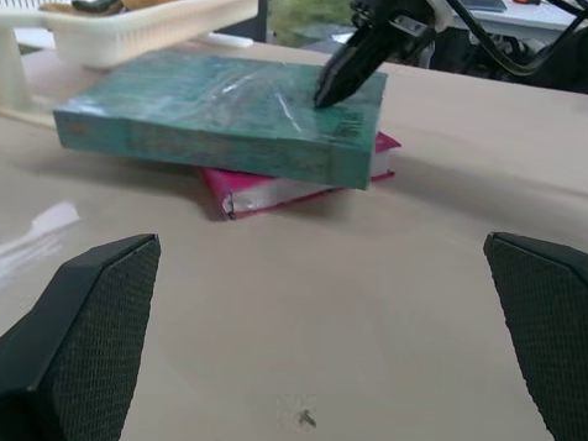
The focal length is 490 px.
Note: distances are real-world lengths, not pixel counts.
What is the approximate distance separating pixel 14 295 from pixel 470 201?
12.26 inches

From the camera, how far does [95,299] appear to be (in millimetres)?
69

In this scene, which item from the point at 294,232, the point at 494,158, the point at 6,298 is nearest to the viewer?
the point at 6,298

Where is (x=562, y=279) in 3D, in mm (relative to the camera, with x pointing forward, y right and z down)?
(78, 42, 9)

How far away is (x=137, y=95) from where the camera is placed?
14.66 inches

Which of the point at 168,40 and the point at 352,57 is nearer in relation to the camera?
the point at 352,57

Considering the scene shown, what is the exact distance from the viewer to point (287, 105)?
14.57 inches

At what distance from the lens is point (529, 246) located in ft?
0.293

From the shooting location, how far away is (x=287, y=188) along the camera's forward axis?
34.9 cm

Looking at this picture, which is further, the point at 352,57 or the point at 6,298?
the point at 352,57

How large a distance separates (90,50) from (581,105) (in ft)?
1.823

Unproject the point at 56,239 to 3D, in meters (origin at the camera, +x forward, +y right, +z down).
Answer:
(0.297, -0.149, 0.012)

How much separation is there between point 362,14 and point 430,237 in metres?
0.167

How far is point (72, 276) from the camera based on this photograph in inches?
2.84

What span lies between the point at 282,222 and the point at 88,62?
280 millimetres

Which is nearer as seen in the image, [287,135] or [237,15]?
[287,135]

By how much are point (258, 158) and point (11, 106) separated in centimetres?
29.4

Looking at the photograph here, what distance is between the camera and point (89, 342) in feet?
0.218

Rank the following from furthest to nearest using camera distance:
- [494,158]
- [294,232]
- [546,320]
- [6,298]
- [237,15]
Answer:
[237,15] → [494,158] → [294,232] → [6,298] → [546,320]

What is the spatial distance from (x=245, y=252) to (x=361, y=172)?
92 mm

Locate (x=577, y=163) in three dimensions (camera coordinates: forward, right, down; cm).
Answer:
(44.6, 25.8, -5.2)

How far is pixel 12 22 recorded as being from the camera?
0.429 meters

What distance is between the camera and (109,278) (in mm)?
75
